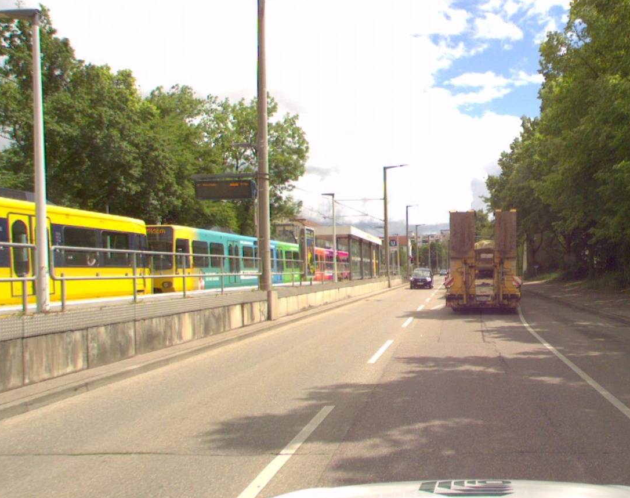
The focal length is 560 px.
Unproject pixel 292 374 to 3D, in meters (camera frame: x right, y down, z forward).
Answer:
(-0.25, 1.81, 8.55)

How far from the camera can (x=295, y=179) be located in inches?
2123

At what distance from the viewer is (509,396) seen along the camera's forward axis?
6320mm

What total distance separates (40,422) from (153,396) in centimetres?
123

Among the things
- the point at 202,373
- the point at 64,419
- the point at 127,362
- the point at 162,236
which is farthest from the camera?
the point at 162,236

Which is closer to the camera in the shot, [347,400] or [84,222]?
[347,400]

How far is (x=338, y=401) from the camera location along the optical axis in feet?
21.6

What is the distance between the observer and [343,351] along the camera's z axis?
10628mm

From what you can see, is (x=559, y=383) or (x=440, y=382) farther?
(x=440, y=382)

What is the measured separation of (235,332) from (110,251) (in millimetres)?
4158

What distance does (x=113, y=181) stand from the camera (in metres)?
28.2

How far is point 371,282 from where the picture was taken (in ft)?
116

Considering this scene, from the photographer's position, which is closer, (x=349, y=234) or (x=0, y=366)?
(x=0, y=366)

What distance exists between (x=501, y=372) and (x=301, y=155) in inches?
1800

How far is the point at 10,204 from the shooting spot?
16.2 m

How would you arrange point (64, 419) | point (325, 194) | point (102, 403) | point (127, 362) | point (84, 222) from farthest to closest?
point (325, 194), point (84, 222), point (127, 362), point (102, 403), point (64, 419)

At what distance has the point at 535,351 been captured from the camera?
9.62 meters

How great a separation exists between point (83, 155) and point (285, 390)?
2853 centimetres

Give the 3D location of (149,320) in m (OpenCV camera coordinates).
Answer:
(-2.67, 1.23, 10.75)

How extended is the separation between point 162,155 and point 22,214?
560 inches

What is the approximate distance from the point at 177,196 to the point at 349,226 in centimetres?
892

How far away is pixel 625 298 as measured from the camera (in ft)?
66.3

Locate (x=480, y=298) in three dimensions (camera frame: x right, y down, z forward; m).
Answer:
(5.48, 1.59, 17.84)
